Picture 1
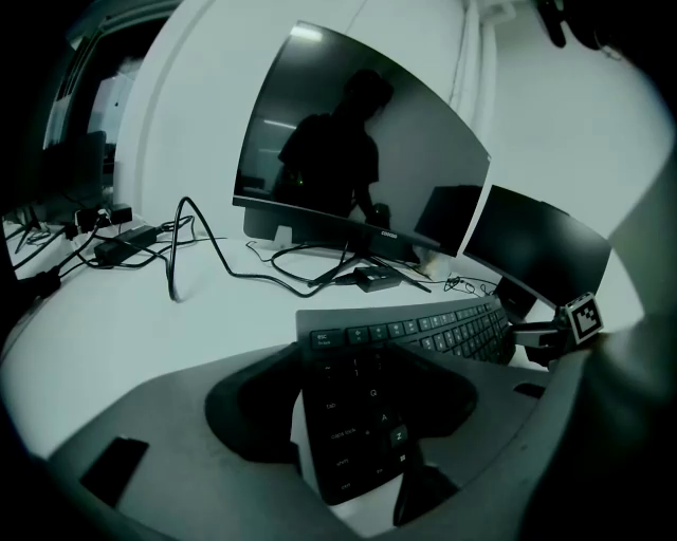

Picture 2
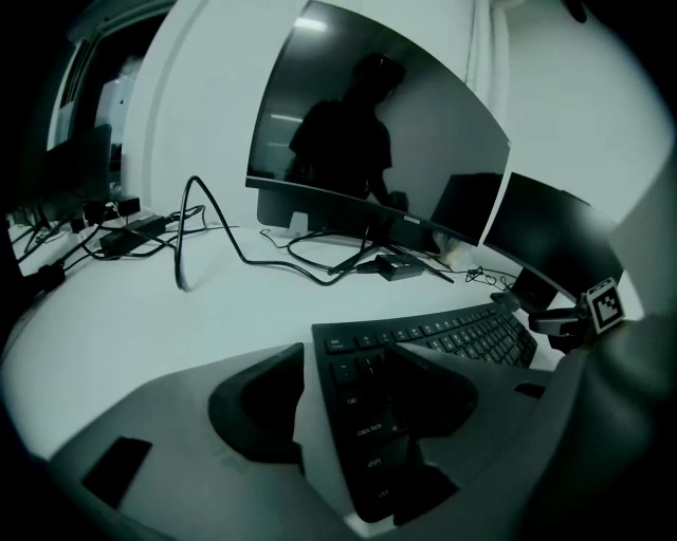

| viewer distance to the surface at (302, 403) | 8.8 cm |
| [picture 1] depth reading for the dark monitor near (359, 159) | 24.7 cm |
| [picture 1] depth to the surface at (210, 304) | 16.2 cm |
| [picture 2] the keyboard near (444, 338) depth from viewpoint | 11.7 cm |
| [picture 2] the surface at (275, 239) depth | 31.4 cm |
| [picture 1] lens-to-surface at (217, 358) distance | 11.3 cm |
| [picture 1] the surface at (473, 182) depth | 35.5 cm |
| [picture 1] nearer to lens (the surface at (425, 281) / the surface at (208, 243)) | the surface at (208, 243) |
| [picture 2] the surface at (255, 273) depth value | 20.1 cm |
